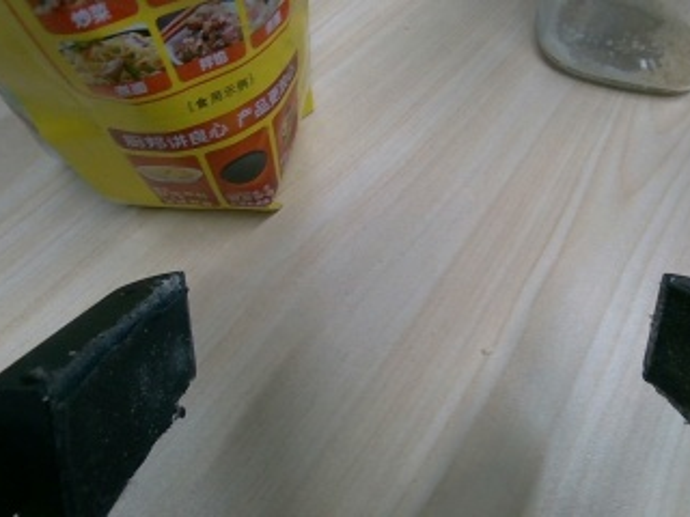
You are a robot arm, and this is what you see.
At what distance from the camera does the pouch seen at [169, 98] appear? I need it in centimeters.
9.5 cm, roughly.

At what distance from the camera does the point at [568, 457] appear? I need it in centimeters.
11.2 cm, roughly.

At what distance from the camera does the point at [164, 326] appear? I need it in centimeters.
8.2 cm, roughly.

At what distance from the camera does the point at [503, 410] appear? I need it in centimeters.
11.8 cm, roughly.

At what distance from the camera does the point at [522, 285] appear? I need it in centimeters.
13.6 cm, roughly.

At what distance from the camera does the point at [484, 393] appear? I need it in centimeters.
12.0 cm, roughly.

